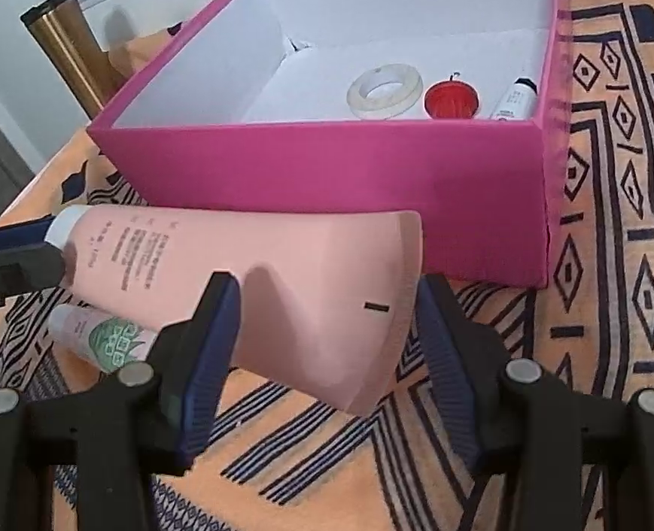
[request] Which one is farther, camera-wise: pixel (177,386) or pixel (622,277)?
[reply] pixel (622,277)
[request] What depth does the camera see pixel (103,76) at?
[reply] 54.1 cm
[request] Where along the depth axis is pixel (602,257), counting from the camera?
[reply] 20.0 cm
